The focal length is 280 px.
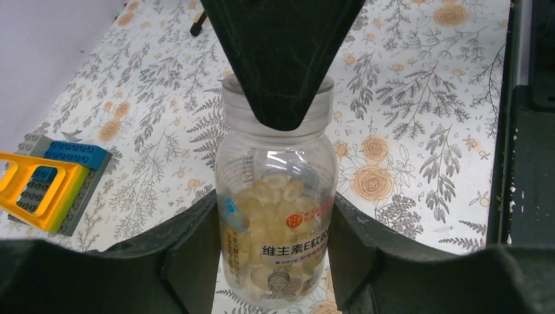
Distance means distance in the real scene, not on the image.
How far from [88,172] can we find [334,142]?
0.359 metres

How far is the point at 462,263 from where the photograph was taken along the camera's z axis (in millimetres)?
42

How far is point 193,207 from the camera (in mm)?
113

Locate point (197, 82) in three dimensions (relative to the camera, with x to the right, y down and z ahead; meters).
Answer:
(-0.129, -0.124, 0.448)

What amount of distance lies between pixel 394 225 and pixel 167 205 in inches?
10.74

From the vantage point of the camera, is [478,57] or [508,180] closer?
[508,180]

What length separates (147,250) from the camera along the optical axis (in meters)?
0.069

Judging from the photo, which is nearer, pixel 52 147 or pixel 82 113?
pixel 52 147

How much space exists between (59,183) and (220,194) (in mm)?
388

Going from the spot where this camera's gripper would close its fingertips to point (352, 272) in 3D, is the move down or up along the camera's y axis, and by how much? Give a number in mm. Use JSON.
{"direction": "down", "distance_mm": 19}

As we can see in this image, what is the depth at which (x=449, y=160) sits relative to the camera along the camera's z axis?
0.293 metres

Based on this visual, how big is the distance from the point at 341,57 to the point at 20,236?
1.751ft

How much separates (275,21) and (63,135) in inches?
22.14

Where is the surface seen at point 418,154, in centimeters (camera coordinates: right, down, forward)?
(15.2, -0.6, 30.4)

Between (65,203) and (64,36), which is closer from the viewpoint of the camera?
(65,203)

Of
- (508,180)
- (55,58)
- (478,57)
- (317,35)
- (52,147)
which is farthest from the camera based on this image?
(55,58)

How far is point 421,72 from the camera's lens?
0.346 metres

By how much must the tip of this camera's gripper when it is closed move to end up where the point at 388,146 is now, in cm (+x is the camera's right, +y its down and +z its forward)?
(12.6, -3.4, 16.8)

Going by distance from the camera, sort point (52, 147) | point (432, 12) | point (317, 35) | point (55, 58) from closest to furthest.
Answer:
point (317, 35)
point (432, 12)
point (52, 147)
point (55, 58)

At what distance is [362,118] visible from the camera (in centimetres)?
34.2

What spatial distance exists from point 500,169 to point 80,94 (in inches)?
25.83

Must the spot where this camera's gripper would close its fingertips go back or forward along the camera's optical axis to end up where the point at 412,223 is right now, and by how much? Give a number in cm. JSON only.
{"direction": "forward", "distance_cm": 12.7}

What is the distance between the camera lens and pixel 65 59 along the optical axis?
0.556 meters

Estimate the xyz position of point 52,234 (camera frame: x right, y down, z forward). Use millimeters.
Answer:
(-321, 106, 394)

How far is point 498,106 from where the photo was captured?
0.996 feet

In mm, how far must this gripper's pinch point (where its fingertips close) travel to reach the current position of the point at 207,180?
232

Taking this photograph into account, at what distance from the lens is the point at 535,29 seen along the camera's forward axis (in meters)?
0.323
